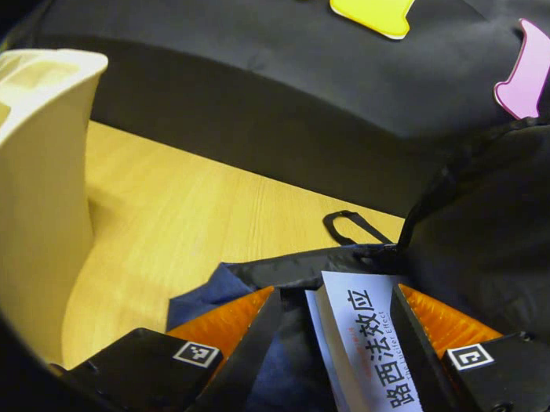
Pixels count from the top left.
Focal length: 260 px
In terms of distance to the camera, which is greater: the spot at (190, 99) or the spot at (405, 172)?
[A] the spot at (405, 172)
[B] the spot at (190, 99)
A

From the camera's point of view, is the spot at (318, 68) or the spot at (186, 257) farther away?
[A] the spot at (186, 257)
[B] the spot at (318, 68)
B

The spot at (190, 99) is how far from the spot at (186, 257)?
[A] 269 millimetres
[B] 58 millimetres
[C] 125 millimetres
A

